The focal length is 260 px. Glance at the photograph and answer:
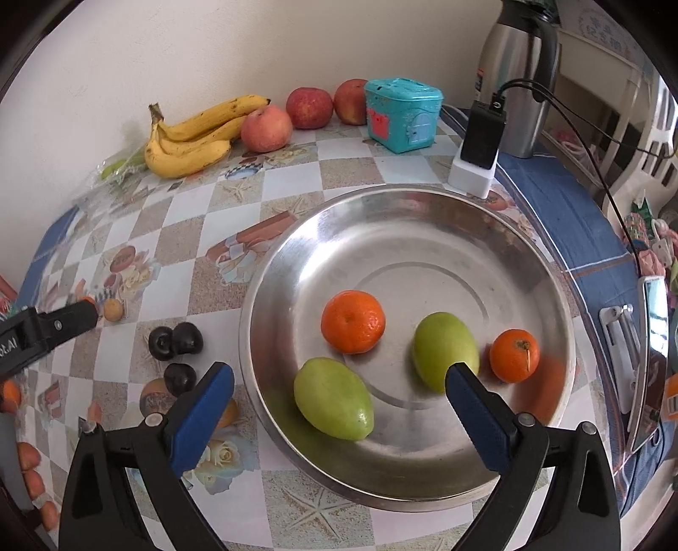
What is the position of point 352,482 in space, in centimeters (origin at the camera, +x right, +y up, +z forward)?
(0.8, -9.7, 10.7)

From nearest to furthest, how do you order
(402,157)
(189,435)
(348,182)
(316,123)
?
1. (189,435)
2. (348,182)
3. (402,157)
4. (316,123)

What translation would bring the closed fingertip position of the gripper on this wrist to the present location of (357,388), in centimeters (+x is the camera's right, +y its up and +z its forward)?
(0.9, -1.5, 0.3)

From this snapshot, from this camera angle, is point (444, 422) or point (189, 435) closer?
point (189, 435)

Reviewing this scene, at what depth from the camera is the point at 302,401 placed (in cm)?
13.3

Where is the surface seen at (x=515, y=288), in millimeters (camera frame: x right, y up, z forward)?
(146, 2, 178)

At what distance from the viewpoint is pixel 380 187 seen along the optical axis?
20.6 cm

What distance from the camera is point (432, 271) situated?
0.656 feet

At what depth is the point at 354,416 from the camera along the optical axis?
12.4cm

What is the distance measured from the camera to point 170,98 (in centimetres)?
30.2

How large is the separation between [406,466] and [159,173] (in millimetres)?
463

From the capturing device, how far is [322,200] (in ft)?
0.816

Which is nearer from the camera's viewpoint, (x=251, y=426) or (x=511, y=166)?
(x=251, y=426)

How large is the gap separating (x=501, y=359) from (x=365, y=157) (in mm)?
264

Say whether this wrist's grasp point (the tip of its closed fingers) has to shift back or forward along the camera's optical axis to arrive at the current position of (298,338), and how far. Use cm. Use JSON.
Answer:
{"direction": "forward", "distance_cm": 4.9}

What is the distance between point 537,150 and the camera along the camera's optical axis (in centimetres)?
30.8

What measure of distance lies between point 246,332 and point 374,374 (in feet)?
0.281

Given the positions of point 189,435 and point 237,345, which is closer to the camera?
point 189,435

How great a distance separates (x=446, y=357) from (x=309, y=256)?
0.123 metres

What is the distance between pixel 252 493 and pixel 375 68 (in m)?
0.571

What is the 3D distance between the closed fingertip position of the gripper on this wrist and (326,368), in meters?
0.011

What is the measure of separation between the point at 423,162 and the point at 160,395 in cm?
36.4

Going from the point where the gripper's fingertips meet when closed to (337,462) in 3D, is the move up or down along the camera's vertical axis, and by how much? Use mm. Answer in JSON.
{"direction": "down", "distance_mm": 57}

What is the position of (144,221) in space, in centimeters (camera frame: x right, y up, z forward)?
(-26.2, 9.6, 27.1)

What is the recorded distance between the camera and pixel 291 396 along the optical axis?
0.491 feet

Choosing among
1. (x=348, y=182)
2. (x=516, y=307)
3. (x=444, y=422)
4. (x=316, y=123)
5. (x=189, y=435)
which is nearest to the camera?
(x=189, y=435)

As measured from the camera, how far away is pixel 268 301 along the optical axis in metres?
0.172
